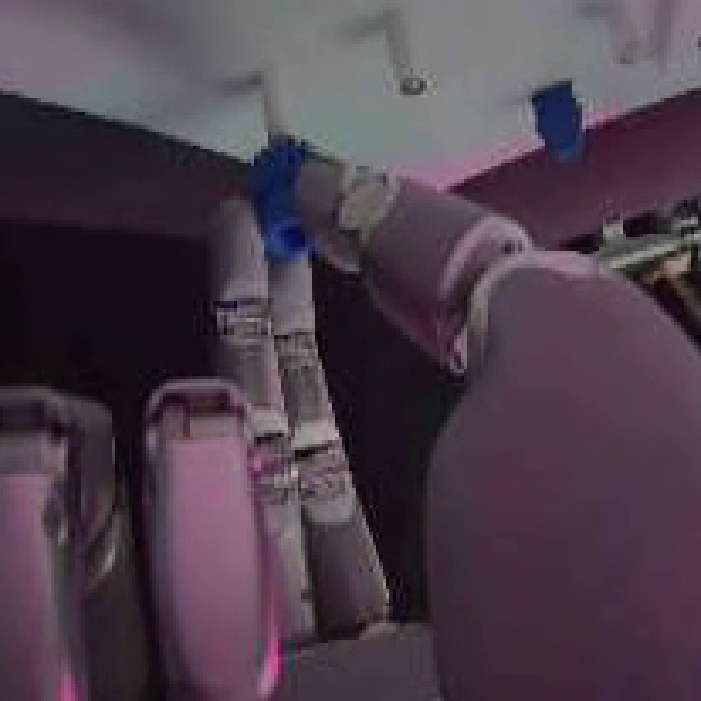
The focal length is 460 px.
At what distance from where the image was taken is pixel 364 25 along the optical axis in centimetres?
11.9

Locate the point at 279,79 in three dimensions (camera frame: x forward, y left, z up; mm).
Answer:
(134, 23, 68)

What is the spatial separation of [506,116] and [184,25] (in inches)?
5.78

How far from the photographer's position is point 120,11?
8.9 cm

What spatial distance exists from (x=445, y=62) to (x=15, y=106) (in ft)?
0.454

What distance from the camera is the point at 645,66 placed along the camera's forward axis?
0.515 feet

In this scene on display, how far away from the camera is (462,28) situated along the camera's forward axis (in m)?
0.128

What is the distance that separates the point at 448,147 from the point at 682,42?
114mm

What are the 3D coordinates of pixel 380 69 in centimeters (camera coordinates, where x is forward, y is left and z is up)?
(14.1, -0.9, 7.5)

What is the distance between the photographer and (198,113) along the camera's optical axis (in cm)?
13.8

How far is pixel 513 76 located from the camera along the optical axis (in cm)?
15.9

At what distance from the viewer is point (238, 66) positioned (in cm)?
12.2

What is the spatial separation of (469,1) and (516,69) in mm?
47

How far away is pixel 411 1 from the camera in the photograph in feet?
0.370

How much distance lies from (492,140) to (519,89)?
45 millimetres

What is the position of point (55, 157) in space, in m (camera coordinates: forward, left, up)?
(0.140, 0.106, 0.055)

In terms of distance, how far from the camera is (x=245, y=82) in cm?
13.1
